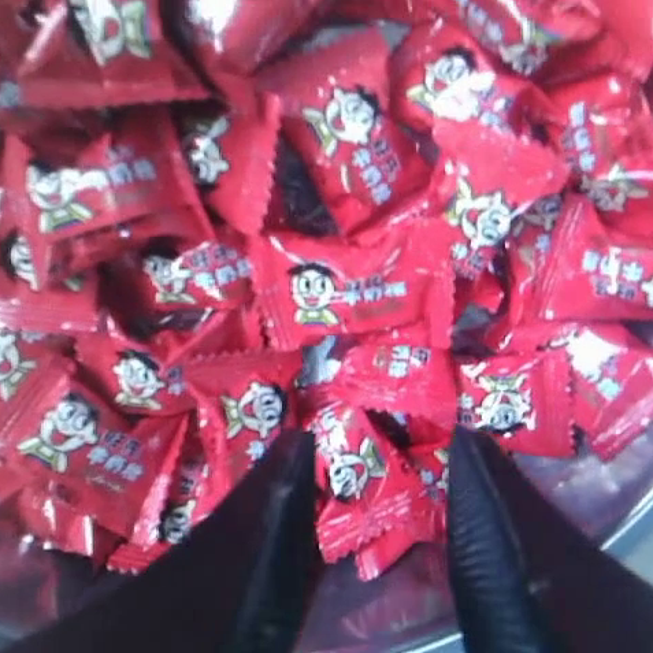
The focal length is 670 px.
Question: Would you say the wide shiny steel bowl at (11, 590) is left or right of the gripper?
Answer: left

